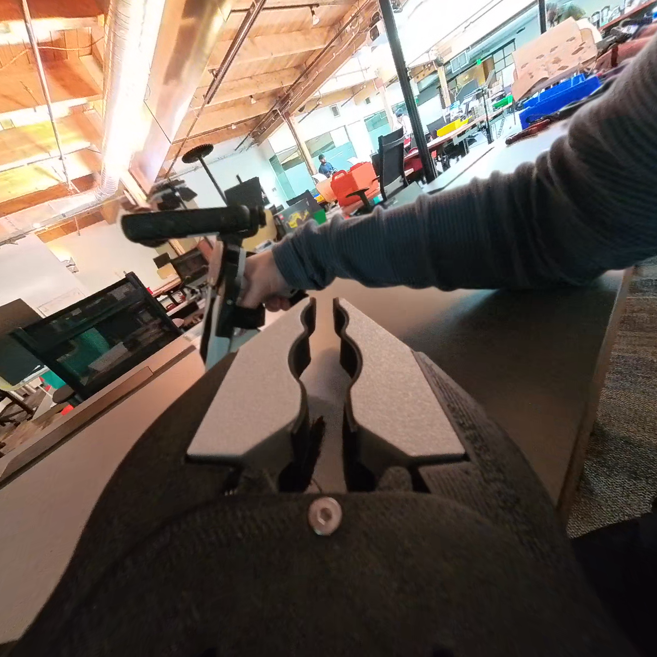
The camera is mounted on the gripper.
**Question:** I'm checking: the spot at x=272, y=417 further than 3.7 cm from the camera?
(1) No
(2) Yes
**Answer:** (2)

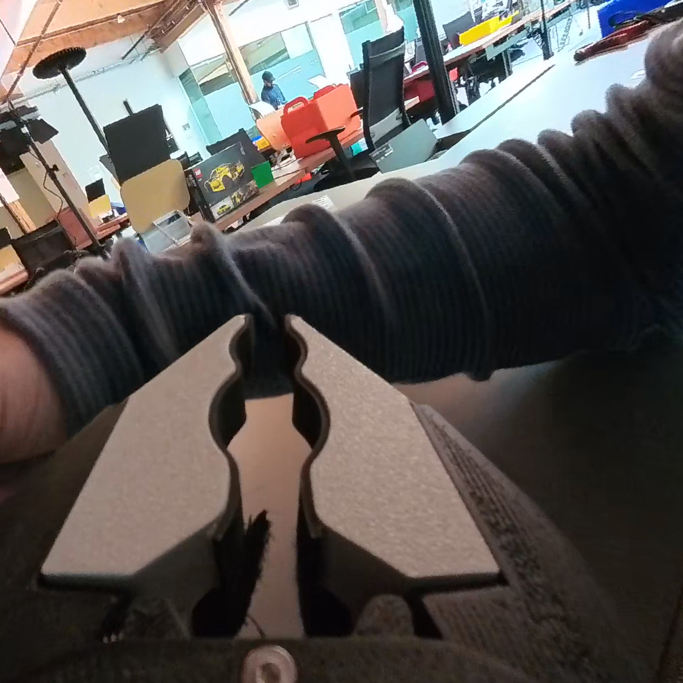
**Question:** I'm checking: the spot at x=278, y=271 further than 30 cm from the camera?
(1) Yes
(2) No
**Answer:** (2)

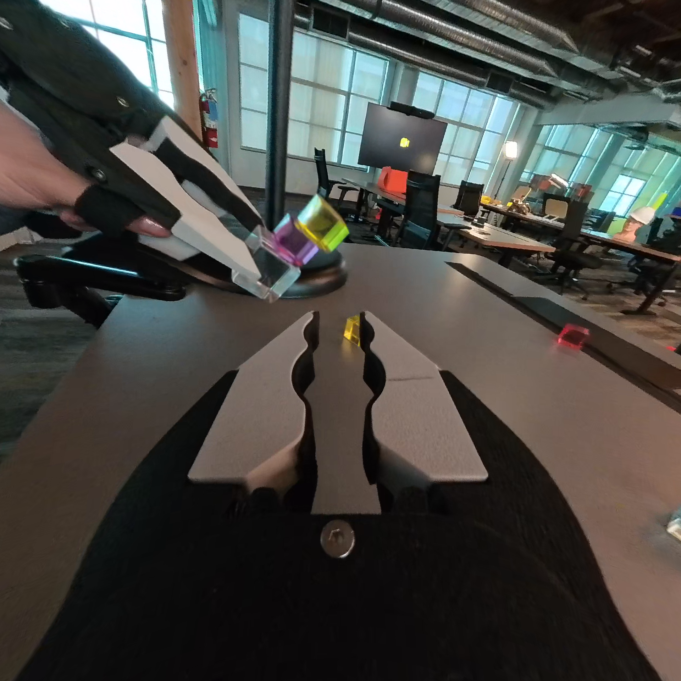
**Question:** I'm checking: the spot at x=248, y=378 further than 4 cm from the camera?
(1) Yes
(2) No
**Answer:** (1)

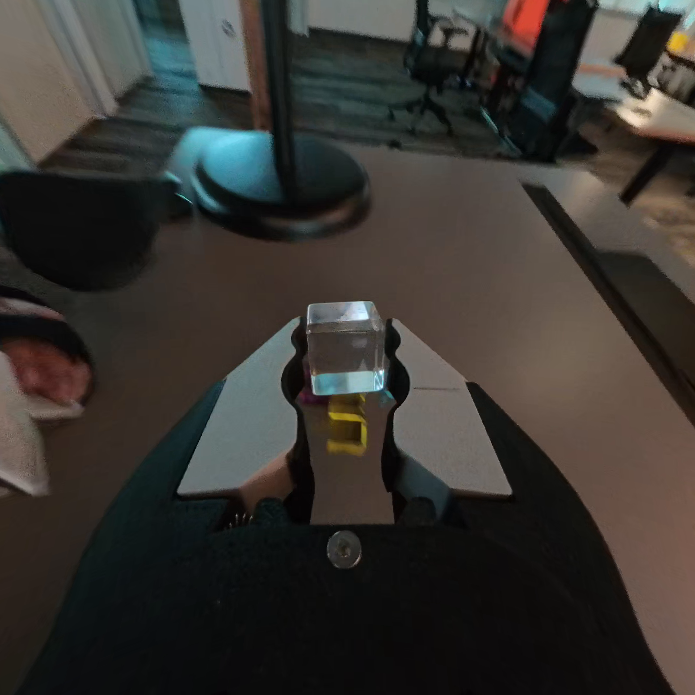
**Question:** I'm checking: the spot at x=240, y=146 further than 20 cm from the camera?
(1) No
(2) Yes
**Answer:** (2)

